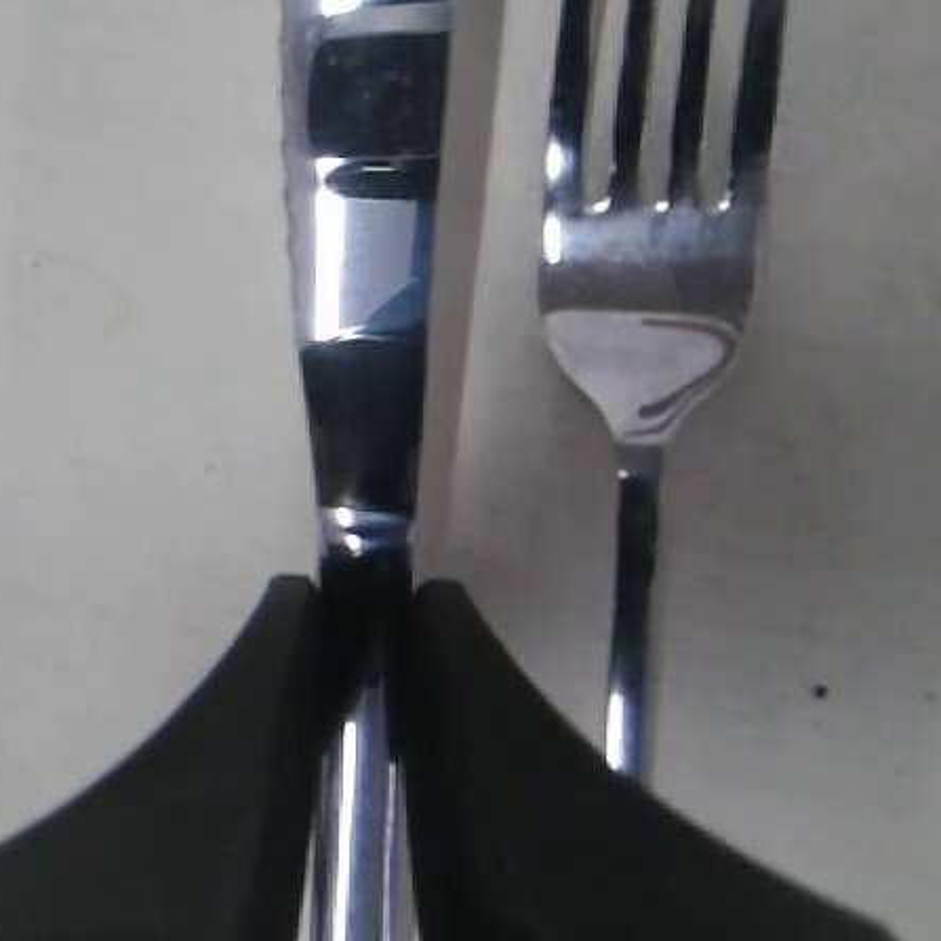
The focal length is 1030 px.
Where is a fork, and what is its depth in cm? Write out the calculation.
Position in the image: (649, 266)
Edges: (545, 336), (733, 357)
Apparent size = √((733 - 545)² + (357 - 336)²) = 189 px
Real size ≈ 2.2 cm
Distance from the camera = focal length × real size / apparent size = 1030 × 2.2 / 189 = 12.0 cm
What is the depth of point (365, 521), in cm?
10.5
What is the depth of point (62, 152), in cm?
14.0
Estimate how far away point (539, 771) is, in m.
0.077
